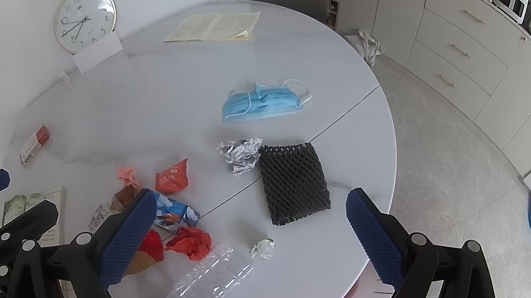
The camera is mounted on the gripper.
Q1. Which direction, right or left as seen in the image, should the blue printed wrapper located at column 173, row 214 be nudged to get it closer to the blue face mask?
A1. Right.

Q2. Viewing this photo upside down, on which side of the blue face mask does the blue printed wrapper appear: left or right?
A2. Right.

